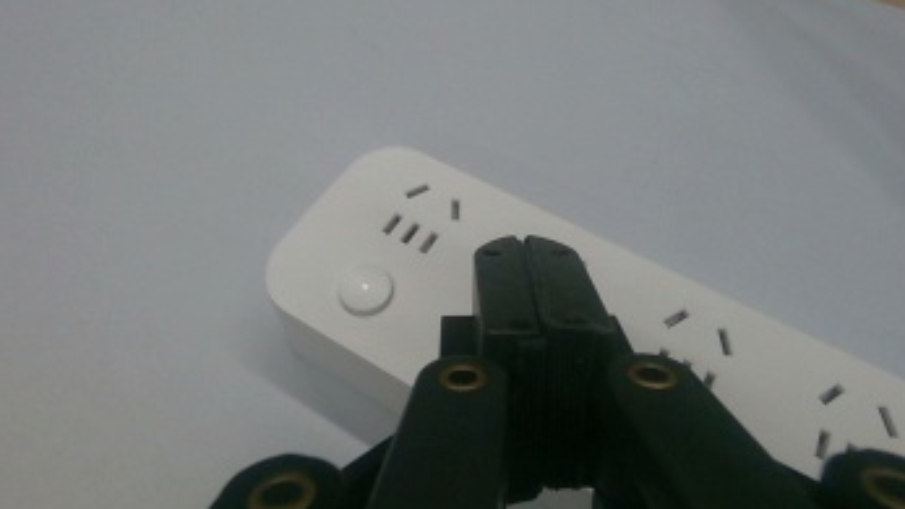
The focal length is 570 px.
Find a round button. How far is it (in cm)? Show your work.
Pixel: (369, 283)
Endpoints: (340, 291), (392, 291)
Apparent size = 392 - 340 = 52 px
Actual size ≈ 1.4 cm
Distance = focal length × actual size / apparent size = 570 × 1.4 / 52 = 15.3 cm
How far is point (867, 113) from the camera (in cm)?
24.8
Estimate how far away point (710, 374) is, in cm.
14.7
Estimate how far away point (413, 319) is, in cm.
15.3
